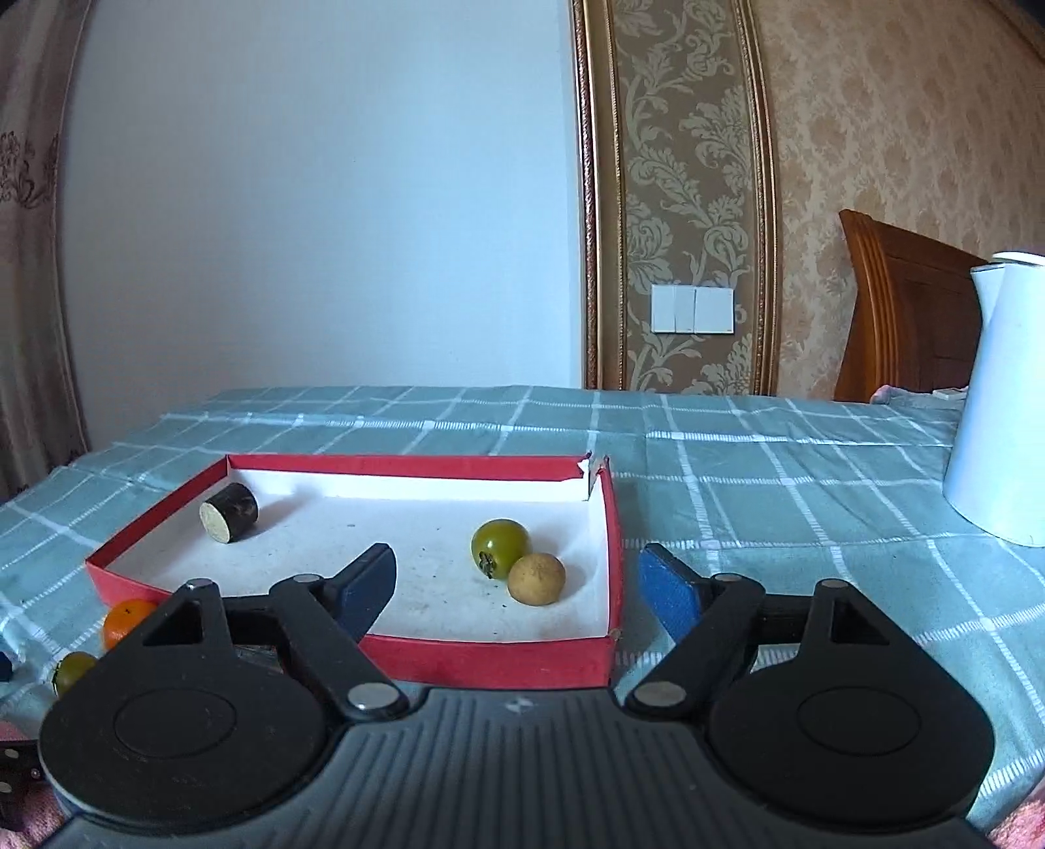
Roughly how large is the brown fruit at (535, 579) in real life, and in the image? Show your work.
Actual size ~ 3.0 cm
Opposite edges: (507, 579), (565, 579)
Size in the image = 565 - 507 = 58 px
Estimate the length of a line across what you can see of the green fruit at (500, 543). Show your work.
Actual size ~ 3.3 cm
Opposite edges: (479, 568), (519, 523)
Size in the image = sqrt((519 - 479)**2 + (568 - 523)**2) = 60 px
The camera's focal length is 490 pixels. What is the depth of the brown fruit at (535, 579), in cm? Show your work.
Distance = focal length * actual size / size in the image = 490 * 3.0 / 58 = 25.3 cm
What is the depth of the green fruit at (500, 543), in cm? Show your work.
Distance = focal length * actual size / size in the image = 490 * 3.3 / 60 = 26.9 cm
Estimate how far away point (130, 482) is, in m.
0.394
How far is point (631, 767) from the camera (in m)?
0.044
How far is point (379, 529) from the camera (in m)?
0.325
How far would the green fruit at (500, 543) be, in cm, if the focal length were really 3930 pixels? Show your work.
Distance = focal length * actual size / size in the image = 3930 * 3.3 / 60 = 216.2 cm
